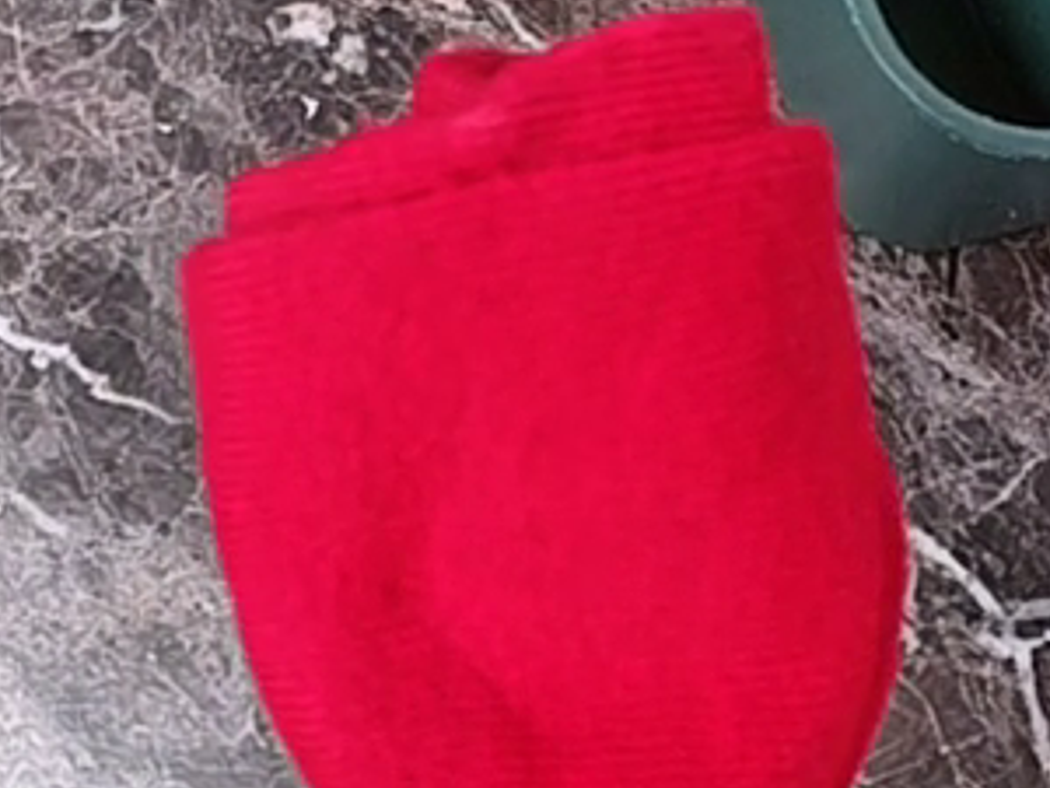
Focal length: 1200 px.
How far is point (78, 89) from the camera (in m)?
0.26
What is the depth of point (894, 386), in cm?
25.4
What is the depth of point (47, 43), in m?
0.27
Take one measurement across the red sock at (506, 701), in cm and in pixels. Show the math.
Physical size ~ 3.3 cm
Edge pixels: (287, 745), (898, 624)
Apparent size = sqrt((898 - 287)**2 + (745 - 624)**2) = 623 px
